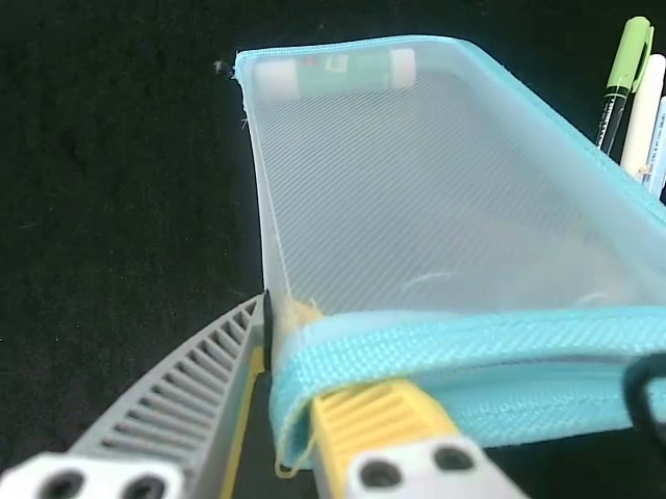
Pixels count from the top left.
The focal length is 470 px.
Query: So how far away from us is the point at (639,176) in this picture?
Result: Roughly 265 mm.
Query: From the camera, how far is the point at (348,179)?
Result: Close to 229 mm.
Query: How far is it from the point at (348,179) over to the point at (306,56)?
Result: About 83 mm apart.
